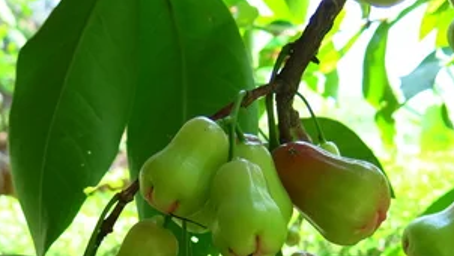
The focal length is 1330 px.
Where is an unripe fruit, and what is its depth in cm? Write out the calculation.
Pixel: (334, 192)
Endpoints: (274, 151), (381, 223)
Size in pixels = sqrt((381 - 274)^2 + (223 - 151)^2) = 129 px
Actual size: about 5.4 cm
Depth = focal length * actual size / size in pixels = 1330 * 5.4 / 129 = 55.7 cm
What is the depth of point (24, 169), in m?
0.667
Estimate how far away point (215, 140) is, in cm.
54.6
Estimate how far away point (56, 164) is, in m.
0.664
